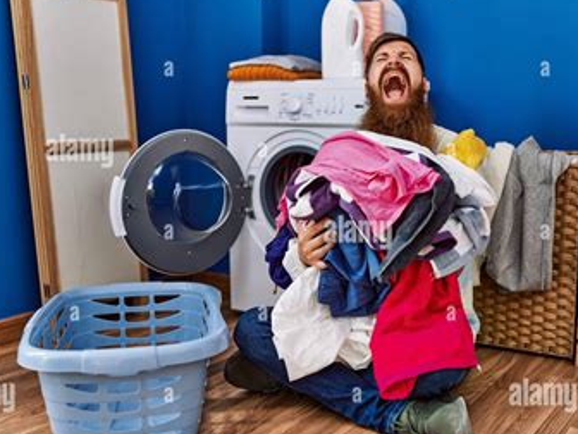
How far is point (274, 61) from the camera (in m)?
2.689
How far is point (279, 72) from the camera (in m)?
2.660
